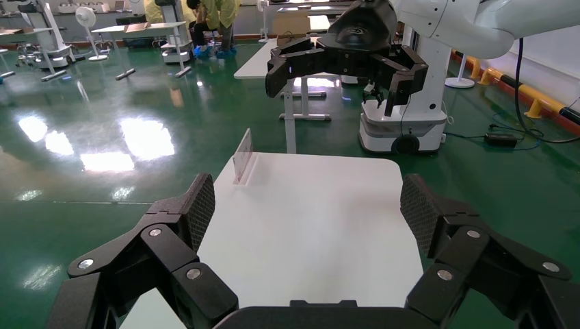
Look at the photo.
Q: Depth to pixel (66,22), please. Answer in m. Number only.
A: 3.62
